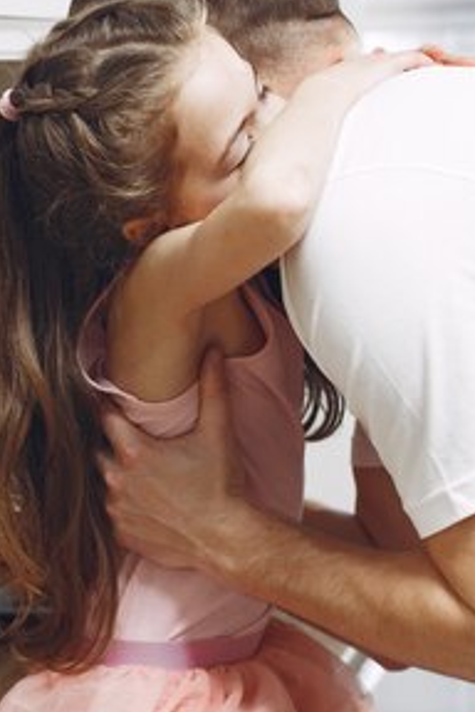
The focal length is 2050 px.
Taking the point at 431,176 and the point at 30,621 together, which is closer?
the point at 431,176

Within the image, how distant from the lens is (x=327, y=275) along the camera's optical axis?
1.24 metres

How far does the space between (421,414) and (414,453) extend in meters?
0.03

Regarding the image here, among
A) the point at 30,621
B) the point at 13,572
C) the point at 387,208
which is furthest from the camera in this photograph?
the point at 30,621

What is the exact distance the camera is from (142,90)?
1352 millimetres

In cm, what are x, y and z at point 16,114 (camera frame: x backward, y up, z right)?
(-141, 16, -15)

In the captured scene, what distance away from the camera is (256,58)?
1.49 meters

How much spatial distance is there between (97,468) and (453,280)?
39cm

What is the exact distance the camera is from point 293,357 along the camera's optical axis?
1.58m

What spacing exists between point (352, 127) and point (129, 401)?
11.3 inches

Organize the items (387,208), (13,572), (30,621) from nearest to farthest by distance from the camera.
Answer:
(387,208), (13,572), (30,621)

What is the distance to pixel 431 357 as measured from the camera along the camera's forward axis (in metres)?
1.22

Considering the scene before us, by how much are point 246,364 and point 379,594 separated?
25cm

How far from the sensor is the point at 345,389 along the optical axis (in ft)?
4.17

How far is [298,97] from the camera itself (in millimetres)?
1370

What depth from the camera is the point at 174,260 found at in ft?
4.52

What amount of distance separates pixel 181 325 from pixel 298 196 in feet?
0.73

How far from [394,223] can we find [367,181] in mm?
42

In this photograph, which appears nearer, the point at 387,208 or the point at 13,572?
the point at 387,208

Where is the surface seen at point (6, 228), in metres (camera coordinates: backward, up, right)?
(-1.48, 0.09, -0.17)

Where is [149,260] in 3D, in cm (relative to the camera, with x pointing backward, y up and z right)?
(-140, 6, -6)

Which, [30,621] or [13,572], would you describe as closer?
[13,572]

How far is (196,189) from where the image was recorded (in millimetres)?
1399
